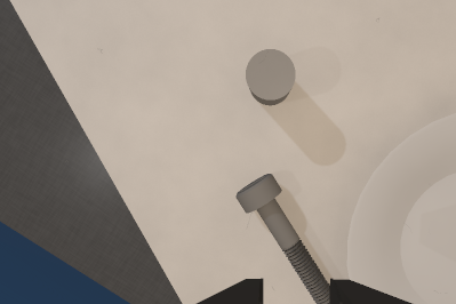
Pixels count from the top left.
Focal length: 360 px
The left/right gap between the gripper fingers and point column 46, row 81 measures 7in left.
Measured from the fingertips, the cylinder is 5in away.
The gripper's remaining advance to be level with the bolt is 4in.
